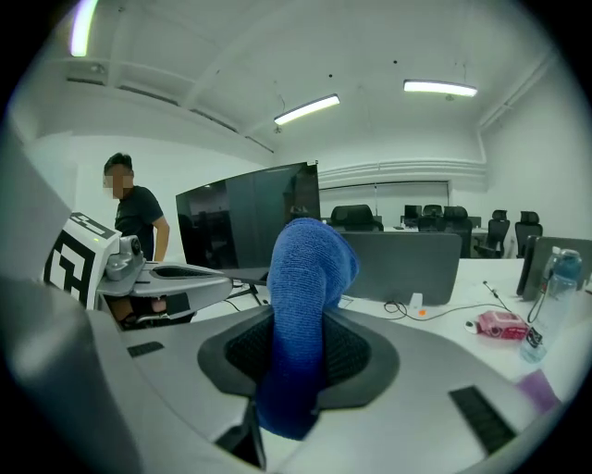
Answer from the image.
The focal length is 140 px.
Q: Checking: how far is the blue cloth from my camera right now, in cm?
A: About 9.8 cm
